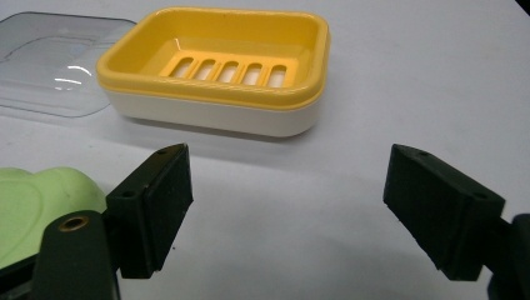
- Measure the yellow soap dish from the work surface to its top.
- 0.037 m
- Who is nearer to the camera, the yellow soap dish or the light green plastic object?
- the light green plastic object
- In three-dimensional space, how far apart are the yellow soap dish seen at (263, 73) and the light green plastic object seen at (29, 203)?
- 0.143 m
